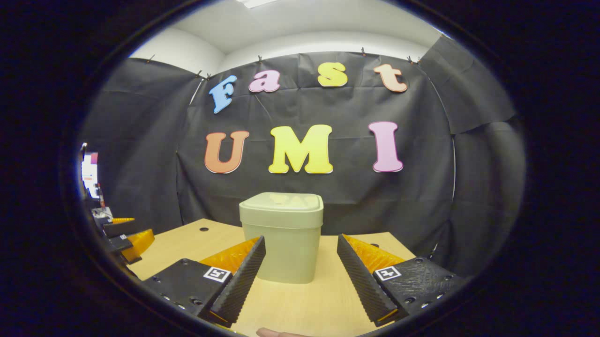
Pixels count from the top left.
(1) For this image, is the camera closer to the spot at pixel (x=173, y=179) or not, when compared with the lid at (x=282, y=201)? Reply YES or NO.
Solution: NO
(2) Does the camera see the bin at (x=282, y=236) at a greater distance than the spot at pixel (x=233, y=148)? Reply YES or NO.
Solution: NO
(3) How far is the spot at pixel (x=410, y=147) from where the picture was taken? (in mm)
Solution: Depth: 623 mm.
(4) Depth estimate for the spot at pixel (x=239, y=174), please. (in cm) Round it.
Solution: Depth: 83 cm.
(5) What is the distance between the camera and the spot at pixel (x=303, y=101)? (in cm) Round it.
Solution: It's 80 cm away.
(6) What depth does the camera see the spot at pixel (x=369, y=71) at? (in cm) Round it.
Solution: 68 cm, roughly.
